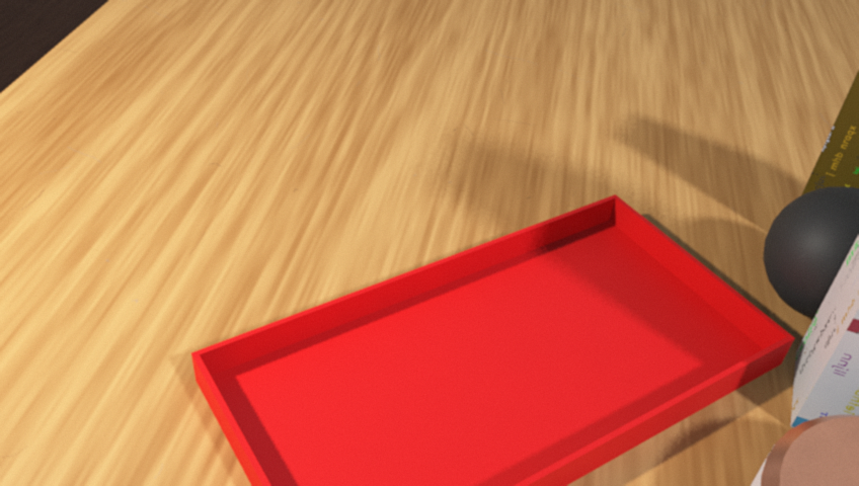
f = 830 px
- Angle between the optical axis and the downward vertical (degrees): 50
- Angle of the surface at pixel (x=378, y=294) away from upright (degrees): 0
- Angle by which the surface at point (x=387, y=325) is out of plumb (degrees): 90
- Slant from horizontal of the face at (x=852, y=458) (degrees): 0
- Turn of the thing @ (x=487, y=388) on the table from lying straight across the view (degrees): 32
